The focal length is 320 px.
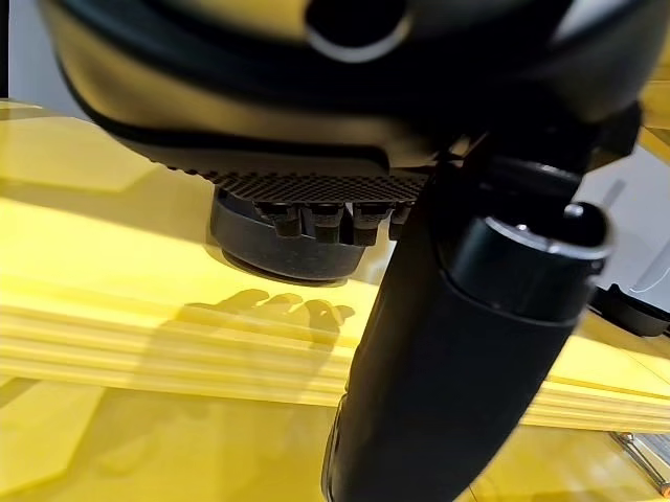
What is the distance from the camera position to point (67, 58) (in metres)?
0.049

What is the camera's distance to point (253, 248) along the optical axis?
0.218m

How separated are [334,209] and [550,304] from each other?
94 mm

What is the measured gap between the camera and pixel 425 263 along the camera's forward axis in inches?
2.49

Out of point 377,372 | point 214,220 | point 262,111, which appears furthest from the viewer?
point 214,220

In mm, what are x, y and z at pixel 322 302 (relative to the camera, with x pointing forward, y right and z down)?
(230, -20, 29)

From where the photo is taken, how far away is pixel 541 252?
0.054 meters

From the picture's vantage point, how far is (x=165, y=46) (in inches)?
1.76

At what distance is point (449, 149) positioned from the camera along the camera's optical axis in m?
0.059

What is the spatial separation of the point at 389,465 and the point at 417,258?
0.179 feet

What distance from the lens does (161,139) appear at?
0.203 ft

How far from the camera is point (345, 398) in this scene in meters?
0.094

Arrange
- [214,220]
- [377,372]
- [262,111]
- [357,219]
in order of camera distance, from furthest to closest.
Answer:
[214,220], [357,219], [377,372], [262,111]

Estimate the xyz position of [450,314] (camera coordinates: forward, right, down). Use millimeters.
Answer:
(62, 20, 10)

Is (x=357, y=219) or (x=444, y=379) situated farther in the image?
(x=357, y=219)

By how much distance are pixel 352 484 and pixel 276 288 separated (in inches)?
5.75

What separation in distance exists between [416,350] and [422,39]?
5.5cm

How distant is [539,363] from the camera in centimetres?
6.3

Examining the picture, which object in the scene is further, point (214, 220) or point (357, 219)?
point (214, 220)

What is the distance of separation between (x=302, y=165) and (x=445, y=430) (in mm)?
67

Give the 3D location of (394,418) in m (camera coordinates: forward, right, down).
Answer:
(0.074, 0.010, 0.037)

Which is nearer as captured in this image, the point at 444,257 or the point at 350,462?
the point at 444,257

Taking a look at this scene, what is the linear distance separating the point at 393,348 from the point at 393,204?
6.4 centimetres
